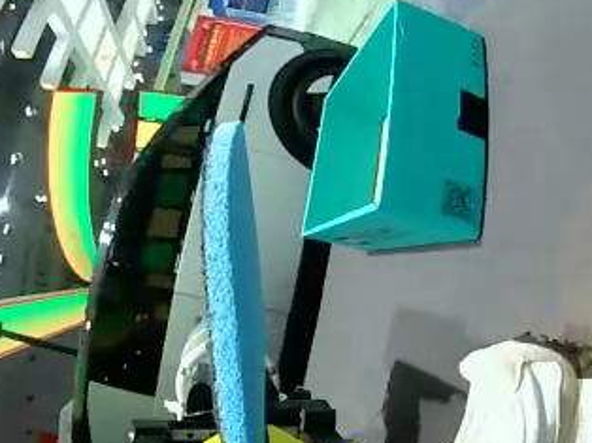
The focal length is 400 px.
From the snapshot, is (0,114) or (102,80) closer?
(0,114)

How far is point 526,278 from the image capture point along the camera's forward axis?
13.53 inches

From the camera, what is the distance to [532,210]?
0.357m

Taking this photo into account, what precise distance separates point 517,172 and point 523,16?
0.211 meters

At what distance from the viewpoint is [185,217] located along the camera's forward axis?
2680 millimetres

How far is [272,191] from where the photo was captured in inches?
108.96

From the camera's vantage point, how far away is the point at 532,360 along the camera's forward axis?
216mm

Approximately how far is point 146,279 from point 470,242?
2.481 metres

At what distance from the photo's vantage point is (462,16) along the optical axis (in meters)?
0.551

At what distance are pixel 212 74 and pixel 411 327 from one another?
8.843ft

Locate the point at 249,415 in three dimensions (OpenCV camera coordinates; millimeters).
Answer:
(-9, 42, 79)

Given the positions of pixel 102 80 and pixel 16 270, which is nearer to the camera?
pixel 16 270

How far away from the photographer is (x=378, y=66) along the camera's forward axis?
64.0 centimetres

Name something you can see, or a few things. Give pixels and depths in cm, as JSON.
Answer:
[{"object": "blue strip", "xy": [229, 285], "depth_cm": 8.1}]

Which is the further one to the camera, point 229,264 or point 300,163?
point 300,163

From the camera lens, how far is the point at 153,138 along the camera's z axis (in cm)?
269.5

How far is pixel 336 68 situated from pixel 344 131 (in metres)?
2.426

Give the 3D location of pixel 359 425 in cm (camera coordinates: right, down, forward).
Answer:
(11.6, 34.2, 61.5)
